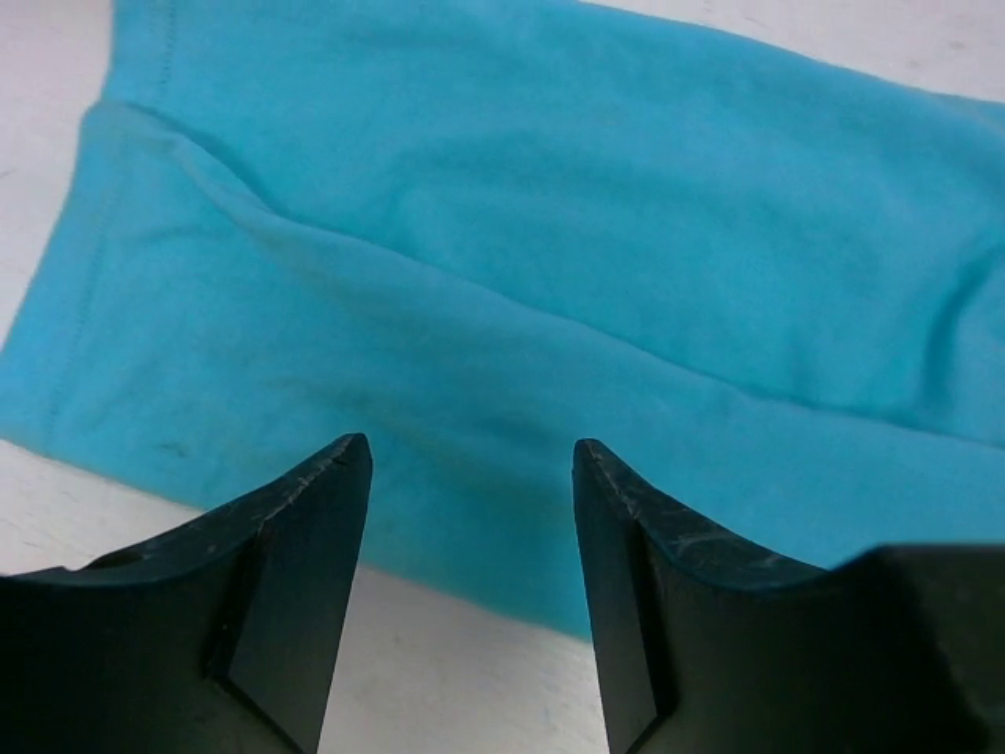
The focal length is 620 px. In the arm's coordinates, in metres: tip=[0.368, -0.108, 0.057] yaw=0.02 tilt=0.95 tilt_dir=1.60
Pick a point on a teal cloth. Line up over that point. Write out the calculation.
Teal cloth: pixel (479, 234)
Spot straight below the gripper: (477, 445)
Offset right in the picture ≈ 0.000 m
Offset up in the picture ≈ 0.066 m
Picture right, in the arm's axes = (cos(yaw), sin(yaw)) = (cos(0.02), sin(0.02)) = (1.000, 0.020)
Picture up, in the arm's axes = (-sin(yaw), cos(yaw)) = (-0.020, 1.000)
Move = offset right × picture right + offset up × picture up = 0.000 × (1.000, 0.020) + 0.066 × (-0.020, 1.000) = (-0.001, 0.066) m
New position = tip + move = (0.368, -0.108) + (-0.001, 0.066) = (0.367, -0.042) m
Length of the move = √((-0.001)² + 0.066²) = 0.066 m
Lined up to begin with (within 0.02 m)? 0.066 ≥ 0.02, so no
